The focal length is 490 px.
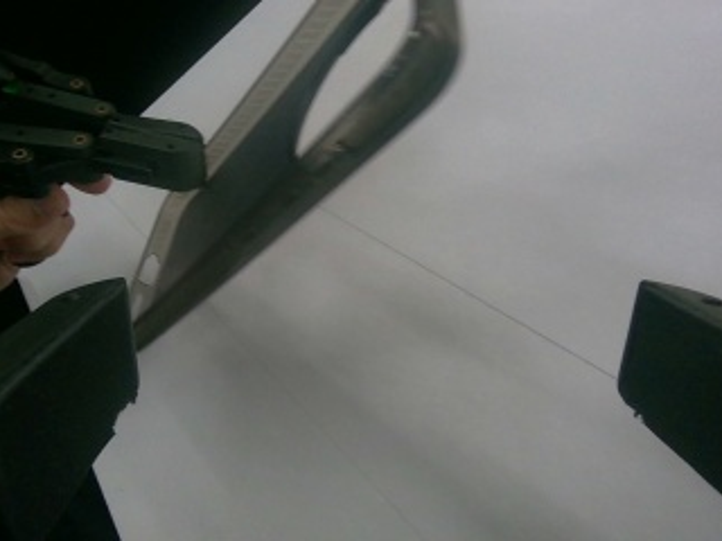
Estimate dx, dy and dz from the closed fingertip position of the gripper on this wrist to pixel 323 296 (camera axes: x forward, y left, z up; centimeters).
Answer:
(15.9, 2.3, -0.8)

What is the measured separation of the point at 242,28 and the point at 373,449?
1.516ft

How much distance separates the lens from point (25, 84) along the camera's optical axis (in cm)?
20.3

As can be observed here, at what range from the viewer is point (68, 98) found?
0.201 metres

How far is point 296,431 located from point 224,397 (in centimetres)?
5.2

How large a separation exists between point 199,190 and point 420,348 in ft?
0.400

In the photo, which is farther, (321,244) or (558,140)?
(321,244)

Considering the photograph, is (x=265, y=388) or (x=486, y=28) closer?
(x=265, y=388)

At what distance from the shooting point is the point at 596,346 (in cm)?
20.1

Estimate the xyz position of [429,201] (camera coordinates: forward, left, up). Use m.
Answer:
(0.278, -0.038, 0.039)

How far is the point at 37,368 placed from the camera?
6.0 centimetres

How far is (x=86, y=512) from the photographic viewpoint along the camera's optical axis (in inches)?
9.78

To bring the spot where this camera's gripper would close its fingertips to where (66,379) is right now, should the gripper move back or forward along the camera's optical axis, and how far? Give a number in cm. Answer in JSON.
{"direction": "back", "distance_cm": 4.7}

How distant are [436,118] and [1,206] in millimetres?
241

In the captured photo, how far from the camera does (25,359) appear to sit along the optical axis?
0.195 feet

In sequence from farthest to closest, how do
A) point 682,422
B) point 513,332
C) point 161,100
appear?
point 161,100 > point 513,332 > point 682,422

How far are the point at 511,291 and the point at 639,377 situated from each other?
0.454 ft

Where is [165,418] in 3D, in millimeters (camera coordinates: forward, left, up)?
(269, 110, -83)

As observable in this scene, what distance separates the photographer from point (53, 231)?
0.229 metres

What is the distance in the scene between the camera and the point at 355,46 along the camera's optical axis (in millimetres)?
399

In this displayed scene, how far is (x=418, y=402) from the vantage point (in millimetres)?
216

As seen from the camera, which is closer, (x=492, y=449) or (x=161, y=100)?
(x=492, y=449)

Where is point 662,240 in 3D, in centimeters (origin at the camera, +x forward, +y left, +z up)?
(21.4, -12.7, 1.3)

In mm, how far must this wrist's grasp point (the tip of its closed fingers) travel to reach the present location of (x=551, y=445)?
117

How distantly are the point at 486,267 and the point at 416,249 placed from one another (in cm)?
4.0

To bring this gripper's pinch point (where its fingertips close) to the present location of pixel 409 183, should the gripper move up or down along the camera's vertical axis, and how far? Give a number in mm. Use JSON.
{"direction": "up", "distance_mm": 58}

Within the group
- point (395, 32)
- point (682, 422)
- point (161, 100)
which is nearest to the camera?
point (682, 422)
